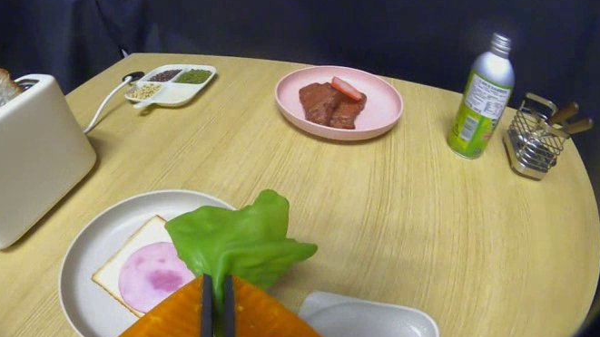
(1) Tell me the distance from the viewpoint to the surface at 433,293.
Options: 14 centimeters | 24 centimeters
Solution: 24 centimeters
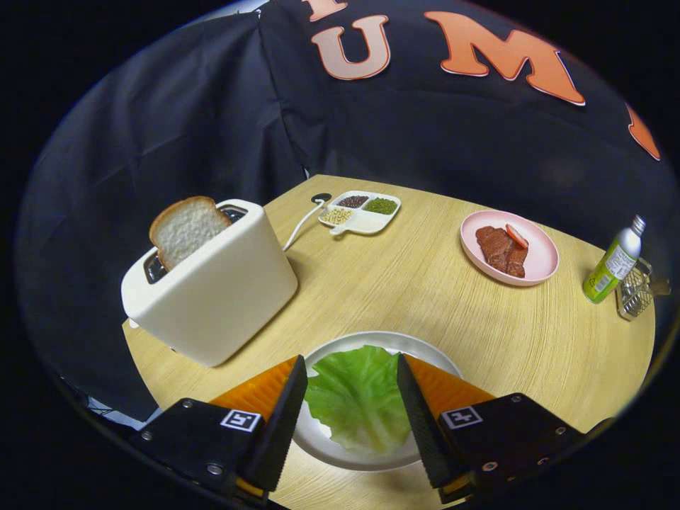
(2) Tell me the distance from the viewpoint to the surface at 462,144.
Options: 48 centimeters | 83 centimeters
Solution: 48 centimeters
